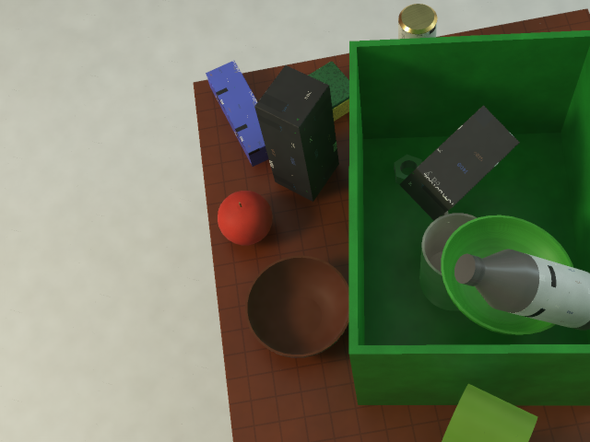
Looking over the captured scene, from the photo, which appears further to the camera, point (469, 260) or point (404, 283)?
point (404, 283)

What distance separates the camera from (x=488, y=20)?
6.905 feet

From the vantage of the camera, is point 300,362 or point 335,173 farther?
point 335,173

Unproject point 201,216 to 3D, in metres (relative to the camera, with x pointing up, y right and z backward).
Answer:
(0.010, -0.219, -1.948)

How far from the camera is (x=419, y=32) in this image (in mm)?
1134

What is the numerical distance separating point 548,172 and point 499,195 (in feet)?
0.26

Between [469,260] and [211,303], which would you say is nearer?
[469,260]

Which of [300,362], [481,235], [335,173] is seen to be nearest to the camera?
[481,235]

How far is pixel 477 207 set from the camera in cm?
115.0

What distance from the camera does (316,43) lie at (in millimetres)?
2132

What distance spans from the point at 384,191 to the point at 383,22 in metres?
1.07

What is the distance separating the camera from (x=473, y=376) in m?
0.92

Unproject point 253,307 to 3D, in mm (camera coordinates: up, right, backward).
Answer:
(-113, -54, -1094)

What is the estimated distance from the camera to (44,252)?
1.95 metres

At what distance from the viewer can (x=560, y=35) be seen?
1.00 metres

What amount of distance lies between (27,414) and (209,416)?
39.8 centimetres

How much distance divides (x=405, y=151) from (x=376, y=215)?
0.365 feet

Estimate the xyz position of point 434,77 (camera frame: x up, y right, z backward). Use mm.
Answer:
(186, 181, -1078)

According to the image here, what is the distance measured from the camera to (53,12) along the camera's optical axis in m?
2.28

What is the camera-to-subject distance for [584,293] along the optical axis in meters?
0.85

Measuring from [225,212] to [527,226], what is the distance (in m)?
0.39

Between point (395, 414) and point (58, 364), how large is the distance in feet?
3.34

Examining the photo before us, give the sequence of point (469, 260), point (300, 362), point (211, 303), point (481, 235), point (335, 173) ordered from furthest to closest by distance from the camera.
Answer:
point (211, 303)
point (335, 173)
point (300, 362)
point (481, 235)
point (469, 260)
